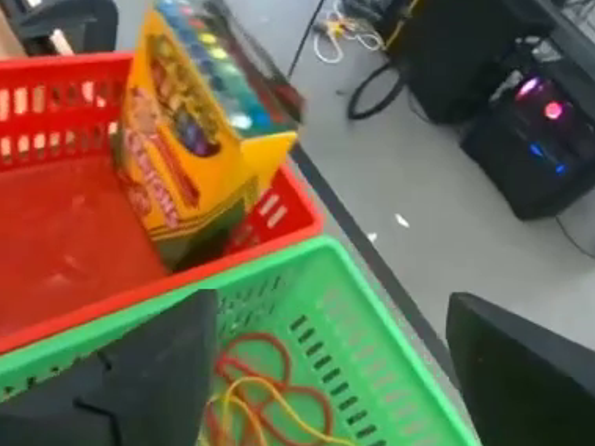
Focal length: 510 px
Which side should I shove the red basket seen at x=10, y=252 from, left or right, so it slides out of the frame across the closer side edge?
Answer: Right
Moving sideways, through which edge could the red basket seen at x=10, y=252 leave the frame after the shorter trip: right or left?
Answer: Left
